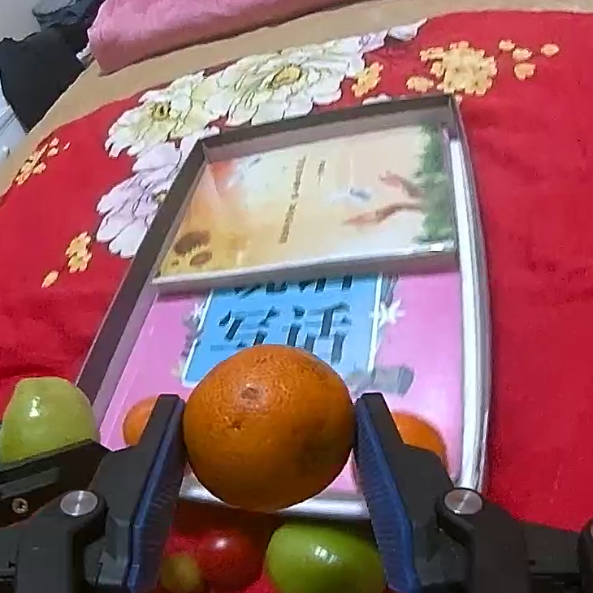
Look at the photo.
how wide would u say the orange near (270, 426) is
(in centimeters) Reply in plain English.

Maybe 4.1 cm.

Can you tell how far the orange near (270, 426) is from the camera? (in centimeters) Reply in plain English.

Estimated at 10.2 cm.

